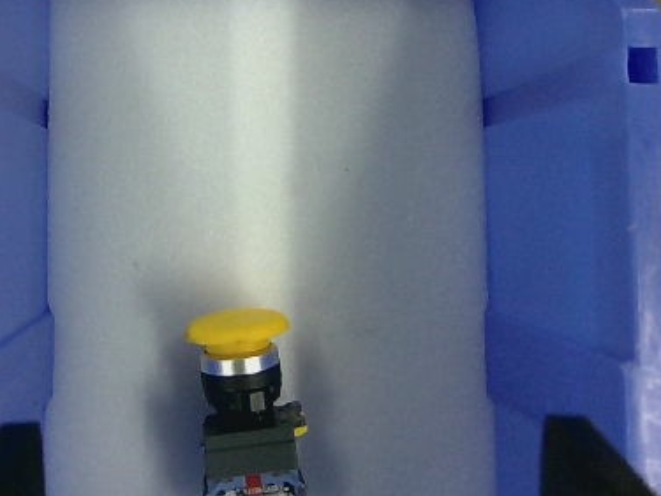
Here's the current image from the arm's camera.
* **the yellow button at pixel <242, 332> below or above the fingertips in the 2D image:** above
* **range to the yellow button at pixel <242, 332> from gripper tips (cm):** 13
